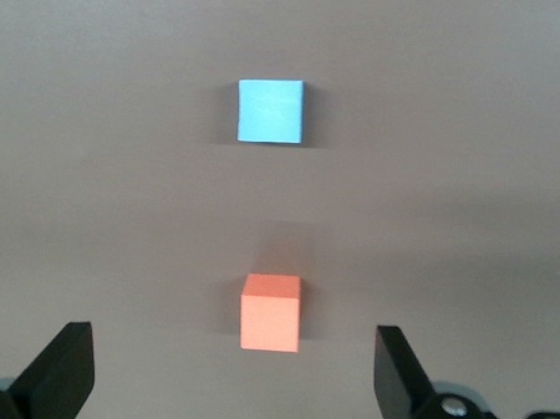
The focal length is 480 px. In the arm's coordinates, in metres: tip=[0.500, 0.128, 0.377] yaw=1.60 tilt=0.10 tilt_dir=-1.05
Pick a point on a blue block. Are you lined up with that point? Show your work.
Blue block: at (271, 103)
Spot straight below the gripper: (288, 159)
Error right in the image ≈ -0.013 m
Error up in the image ≈ 0.063 m
Image right, in the arm's axes = (cos(yaw), sin(yaw)) = (cos(1.60), sin(1.60)) = (-0.029, 1.000)
Image up, in the arm's axes = (-sin(yaw), cos(yaw)) = (-1.000, -0.029)
Move = error right · image right + error up · image up = -0.013 · (-0.029, 1.000) + 0.063 · (-1.000, -0.029) = (-0.063, -0.015) m
Goal = tip + move = (0.500, 0.128) + (-0.063, -0.015) = (0.437, 0.113) m
Distance to move = √((-0.063)² + (-0.015)²) = 0.065 m
Lined up (within 0.02 m)? 0.065 ≥ 0.02, so no
